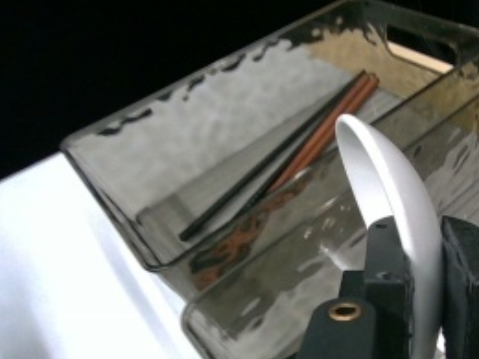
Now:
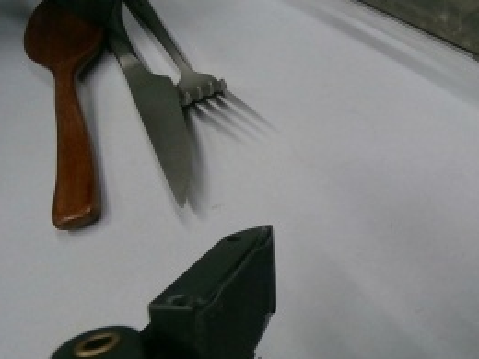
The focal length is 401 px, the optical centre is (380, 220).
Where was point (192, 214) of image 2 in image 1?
out of view
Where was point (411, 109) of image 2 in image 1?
out of view
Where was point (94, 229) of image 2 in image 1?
out of view
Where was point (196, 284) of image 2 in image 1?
on the gripper
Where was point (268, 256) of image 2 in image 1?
on the gripper
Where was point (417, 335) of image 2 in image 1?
out of view
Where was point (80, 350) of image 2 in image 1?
on the gripper
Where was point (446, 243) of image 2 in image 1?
out of view
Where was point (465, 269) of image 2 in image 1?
out of view
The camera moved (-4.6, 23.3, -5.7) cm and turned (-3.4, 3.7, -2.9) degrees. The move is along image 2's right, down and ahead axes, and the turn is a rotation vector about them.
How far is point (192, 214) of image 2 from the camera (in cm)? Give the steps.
In image 1: out of view, so can't triangulate
Depth by eye ≈ 16.1 cm
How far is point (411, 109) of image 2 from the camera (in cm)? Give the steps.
In image 1: out of view, so can't triangulate
Depth by eye ≈ 19.3 cm
